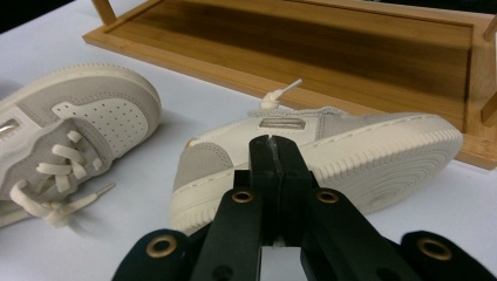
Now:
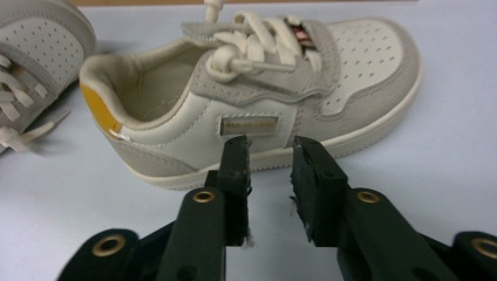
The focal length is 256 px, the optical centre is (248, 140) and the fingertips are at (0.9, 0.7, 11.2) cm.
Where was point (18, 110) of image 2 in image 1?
[69, 182]
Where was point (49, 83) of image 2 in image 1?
[106, 156]
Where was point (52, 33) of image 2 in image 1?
[126, 112]
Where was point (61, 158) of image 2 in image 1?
[95, 241]
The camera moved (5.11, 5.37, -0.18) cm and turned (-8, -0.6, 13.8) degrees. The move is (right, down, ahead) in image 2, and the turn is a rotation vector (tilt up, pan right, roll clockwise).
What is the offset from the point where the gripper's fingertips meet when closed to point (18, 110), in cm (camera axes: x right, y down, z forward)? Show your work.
Match in image 1: (69, 182)
Lens distortion: small
Without the rotation = (69, 182) rotated by (8, 0.6, -13.8) degrees = (88, 186)
Disparity in y = 186 − 110 = 76 px
Pixels from centre = 186 − 140 = 46 px
Depth = (focal length × move down − pixels from centre × move ahead) / disparity = (256 × 5.37 − 46 × (-0.18)) / 76 = (1374.72 − (-8.28)) / 76 = 1383 / 76 = 18.2 cm
Right of the camera ≈ -16.5 cm
Down from the camera ≈ -2.1 cm
Offset = (right, down, depth) − fingertips = (-16.5, -2.1, 18.2) − (0.9, 0.7, 11.2) = (-17.4, -2.8, 7.0) cm
Between the fingers? no
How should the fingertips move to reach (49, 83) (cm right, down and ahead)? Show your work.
Match in image 1: (106, 156)
Lens distortion: small
Without the rotation = (106, 156) rotated by (8, 0.6, -13.8) degrees = (114, 153)
Disparity in y = 153 − 83 = 70 px
Pixels from centre = 153 − 140 = 13 px
Depth = (focal length × move down − pixels from centre × move ahead) / disparity = (256 × 5.37 − 13 × (-0.18)) / 70 = (1374.72 − (-2.34)) / 70 = 1377.06 / 70 = 19.7 cm
Right of the camera ≈ -15.5 cm
Down from the camera ≈ -4.4 cm
Offset = (right, down, depth) − fingertips = (-15.5, -4.4, 19.7) − (0.9, 0.7, 11.2) = (-16.4, -5.1, 8.5) cm
Between the fingers? no
